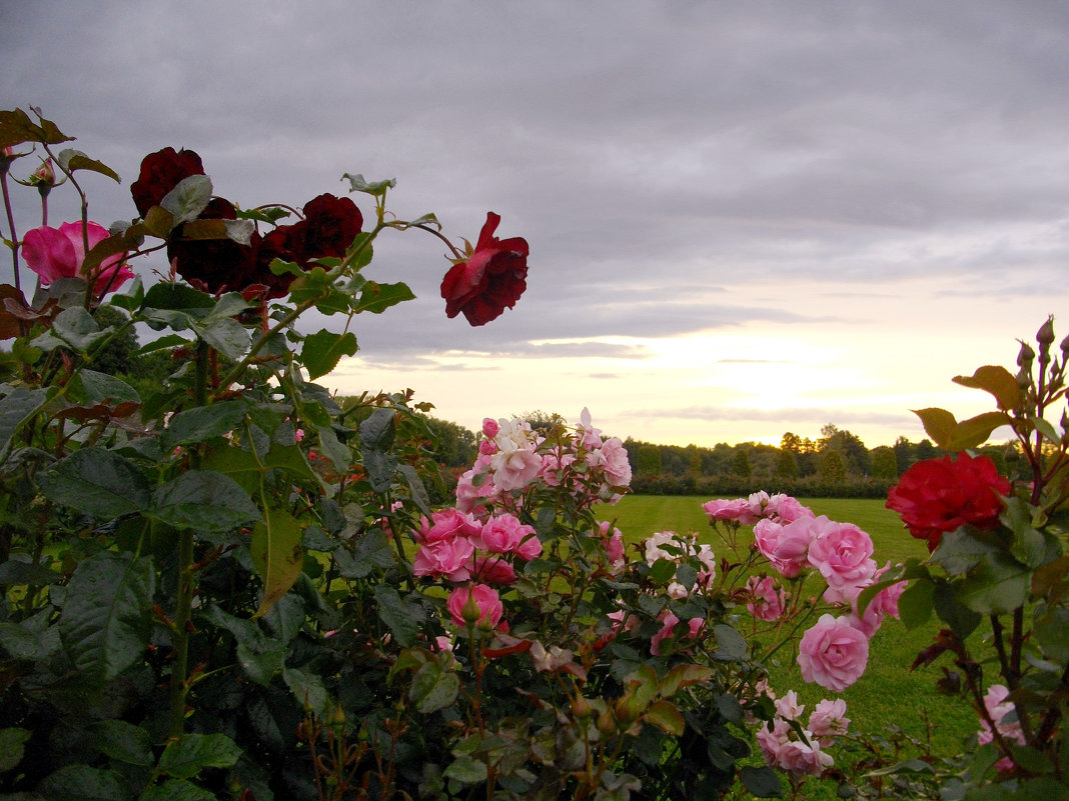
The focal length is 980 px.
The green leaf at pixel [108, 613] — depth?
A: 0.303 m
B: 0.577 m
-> B
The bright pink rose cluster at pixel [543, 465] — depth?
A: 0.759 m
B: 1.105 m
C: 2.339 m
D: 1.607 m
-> B
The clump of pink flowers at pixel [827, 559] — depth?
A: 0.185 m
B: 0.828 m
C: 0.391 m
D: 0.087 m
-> B
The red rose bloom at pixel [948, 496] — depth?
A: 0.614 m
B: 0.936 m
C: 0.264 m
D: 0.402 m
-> A
